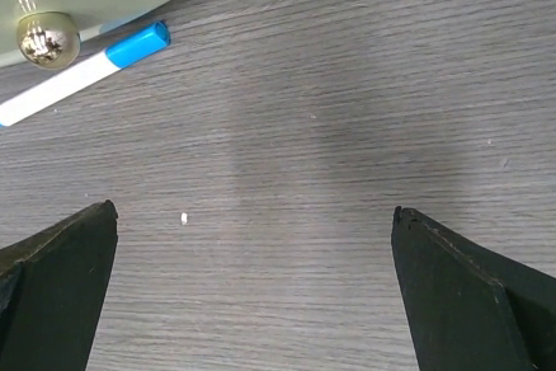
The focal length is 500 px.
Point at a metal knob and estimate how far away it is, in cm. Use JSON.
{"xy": [47, 37], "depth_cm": 18.4}
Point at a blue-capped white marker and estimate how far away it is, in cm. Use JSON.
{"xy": [151, 40], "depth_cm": 22.9}
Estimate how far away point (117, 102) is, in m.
0.253
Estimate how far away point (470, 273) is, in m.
0.096
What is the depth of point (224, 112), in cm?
23.0
